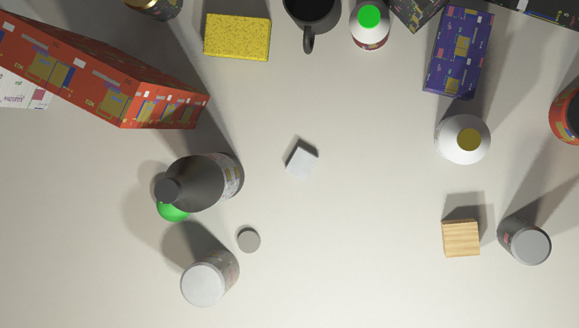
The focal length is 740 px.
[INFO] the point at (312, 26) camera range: 1053 millimetres
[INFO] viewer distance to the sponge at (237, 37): 1118 millimetres
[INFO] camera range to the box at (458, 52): 1034 millimetres
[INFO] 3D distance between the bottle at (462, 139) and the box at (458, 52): 147 millimetres
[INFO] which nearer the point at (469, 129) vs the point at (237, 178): the point at (469, 129)
